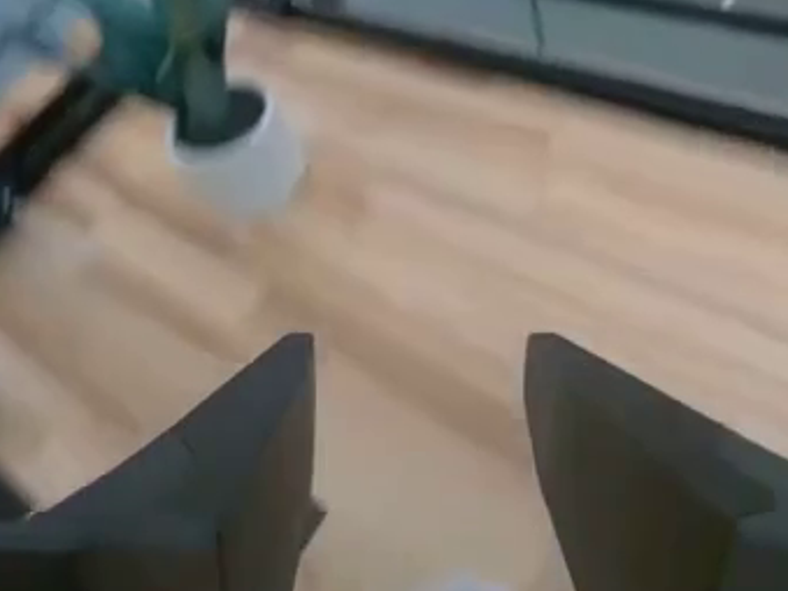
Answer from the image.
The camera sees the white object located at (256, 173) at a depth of 23.3 in.
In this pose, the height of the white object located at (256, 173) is 2.9 in.
